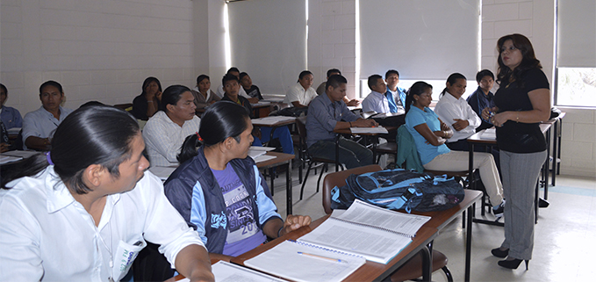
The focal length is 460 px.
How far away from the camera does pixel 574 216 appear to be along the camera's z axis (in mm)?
3725

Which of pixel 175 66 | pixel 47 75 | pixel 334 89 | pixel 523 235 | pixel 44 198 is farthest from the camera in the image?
pixel 175 66

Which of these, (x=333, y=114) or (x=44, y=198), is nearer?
(x=44, y=198)

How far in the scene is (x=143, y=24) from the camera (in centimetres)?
716

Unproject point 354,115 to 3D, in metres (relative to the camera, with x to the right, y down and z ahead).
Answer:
(0.58, -0.26, 4.80)

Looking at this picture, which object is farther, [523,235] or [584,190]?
[584,190]

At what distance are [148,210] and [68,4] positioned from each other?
5892 millimetres

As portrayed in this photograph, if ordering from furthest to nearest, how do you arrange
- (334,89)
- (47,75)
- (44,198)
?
(47,75) → (334,89) → (44,198)

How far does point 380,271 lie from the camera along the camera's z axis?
49.3 inches

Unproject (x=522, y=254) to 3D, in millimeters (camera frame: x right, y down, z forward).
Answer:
(1324, 667, 2730)

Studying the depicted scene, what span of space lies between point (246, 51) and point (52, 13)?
320cm

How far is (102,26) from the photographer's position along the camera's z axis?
6.60m

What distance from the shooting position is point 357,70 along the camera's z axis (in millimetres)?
7121

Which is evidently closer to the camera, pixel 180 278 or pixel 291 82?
pixel 180 278

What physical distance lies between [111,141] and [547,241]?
3.12 m

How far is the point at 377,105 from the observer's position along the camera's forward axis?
5.91m

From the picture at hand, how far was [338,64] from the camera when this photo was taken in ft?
23.8

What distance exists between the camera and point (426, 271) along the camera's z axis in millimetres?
1692

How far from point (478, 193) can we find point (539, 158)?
817 millimetres

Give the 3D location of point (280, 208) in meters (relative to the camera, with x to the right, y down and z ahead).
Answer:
(-0.15, 0.59, 4.06)

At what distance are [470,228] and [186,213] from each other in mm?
1419

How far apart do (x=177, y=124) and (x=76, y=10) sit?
13.7 feet

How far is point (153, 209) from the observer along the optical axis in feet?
4.28
